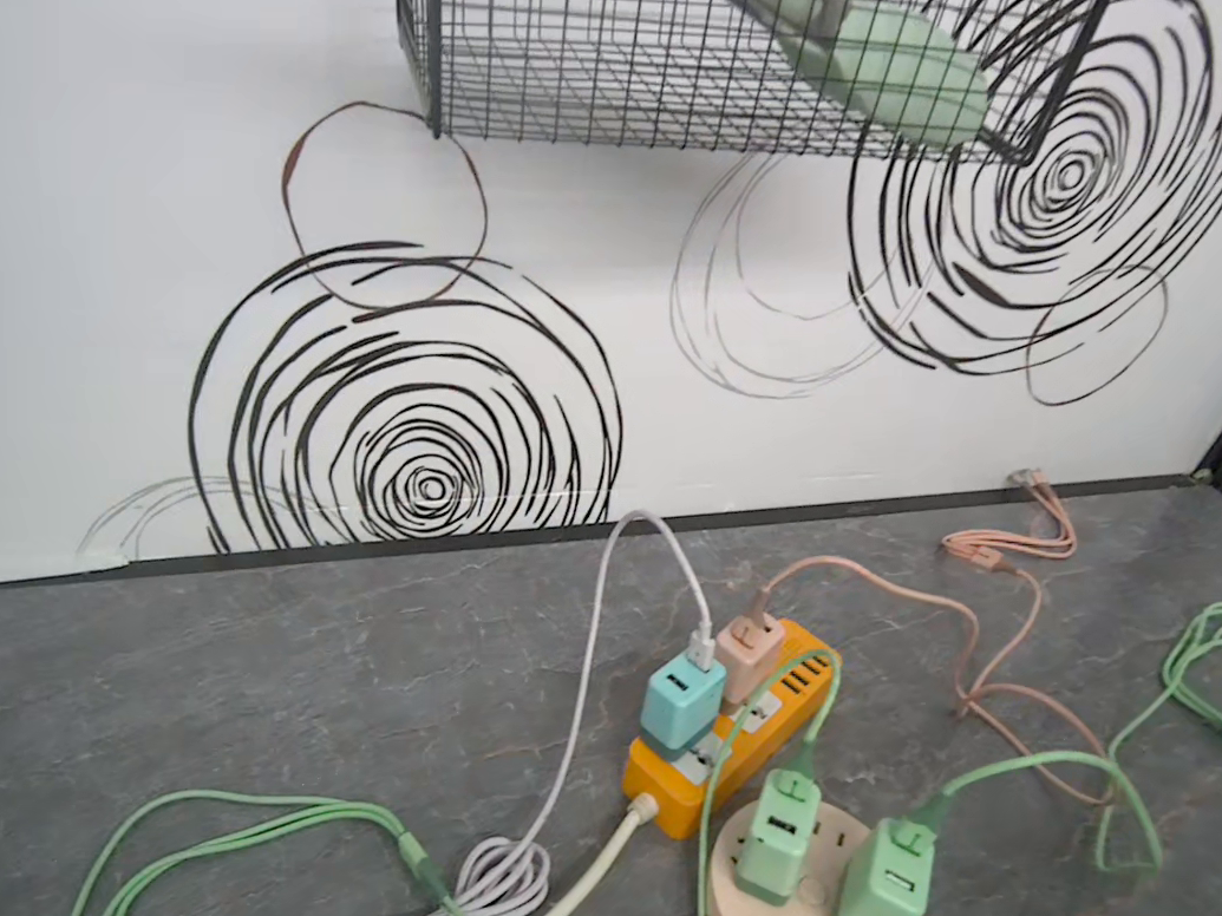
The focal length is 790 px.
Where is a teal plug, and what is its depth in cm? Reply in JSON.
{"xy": [684, 689], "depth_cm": 40.9}
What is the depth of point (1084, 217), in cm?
59.1
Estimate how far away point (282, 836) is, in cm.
41.5
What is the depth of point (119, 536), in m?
0.572
